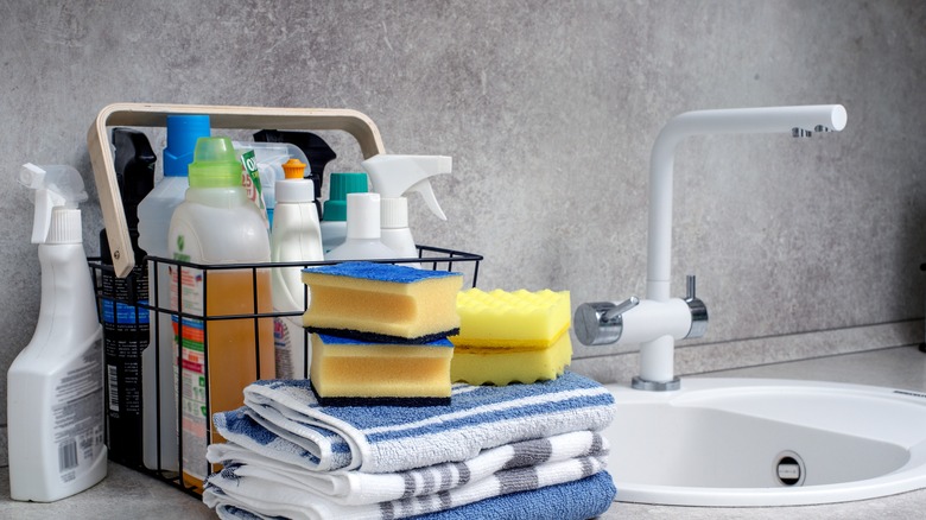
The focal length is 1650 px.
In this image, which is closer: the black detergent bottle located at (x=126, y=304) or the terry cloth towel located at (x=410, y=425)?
terry cloth towel
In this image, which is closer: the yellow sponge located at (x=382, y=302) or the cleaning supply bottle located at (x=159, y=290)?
yellow sponge
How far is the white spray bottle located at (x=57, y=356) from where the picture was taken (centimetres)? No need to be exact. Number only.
130
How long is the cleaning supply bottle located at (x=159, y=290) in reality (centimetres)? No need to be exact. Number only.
29
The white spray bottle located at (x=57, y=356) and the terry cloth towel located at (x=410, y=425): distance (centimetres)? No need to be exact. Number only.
32
